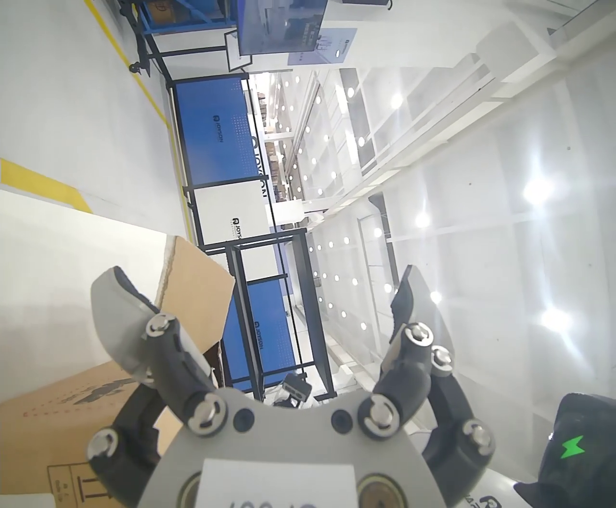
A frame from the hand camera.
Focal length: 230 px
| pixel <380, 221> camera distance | 19.2 ft |
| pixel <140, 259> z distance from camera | 1.6 ft |
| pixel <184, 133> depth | 9.7 ft |
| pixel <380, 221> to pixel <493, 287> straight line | 9.0 ft |
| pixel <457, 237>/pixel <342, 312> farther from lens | Pixel <342, 312> |
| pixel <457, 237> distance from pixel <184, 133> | 16.9 ft |
